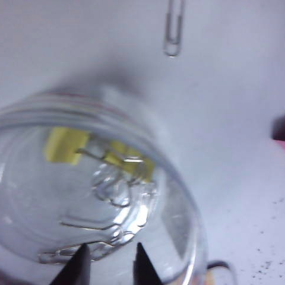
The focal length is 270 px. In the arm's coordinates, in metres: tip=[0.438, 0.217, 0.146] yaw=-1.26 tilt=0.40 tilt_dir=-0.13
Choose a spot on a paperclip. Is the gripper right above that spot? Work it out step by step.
Paperclip: pixel (172, 27)
Spot straight below the gripper: (107, 190)
Gap right in the image ≈ 0.033 m
Gap up in the image ≈ 0.086 m
Image right, in the arm's axes = (cos(yaw), sin(yaw)) = (cos(-1.26), sin(-1.26)) = (0.306, -0.952)
Image up, in the arm's axes = (-sin(yaw), cos(yaw)) = (0.952, 0.306)
Move = gap right × image right + gap up × image up = 0.033 × (0.306, -0.952) + 0.086 × (0.952, 0.306) = (0.092, -0.005) m
Target = tip + move = (0.438, 0.217) + (0.092, -0.005) = (0.530, 0.212) m
Distance to move = √(0.092² + (-0.005)²) = 0.092 m
Lined up (within 0.02 m)? 0.092 ≥ 0.02, so no
